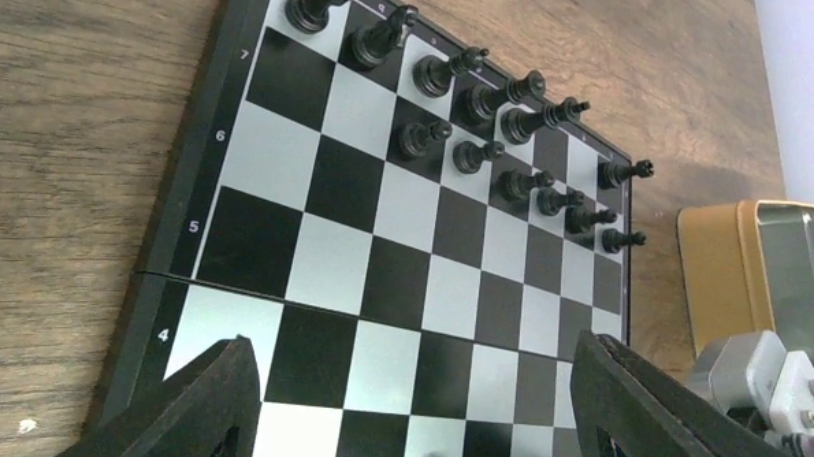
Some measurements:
Input: What forward distance along the gripper's pointing direction separates the fingertips from the small black-and-silver chessboard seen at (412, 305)?
Output: 10.5 cm
Input: How far does the arm still need to advance before the fingertips are even with the pawn seen at (415, 137)?
Output: 14.6 cm
Input: Could you tell me how far to the left or right the small black-and-silver chessboard is from the fingers?
Output: Left 0.1 cm
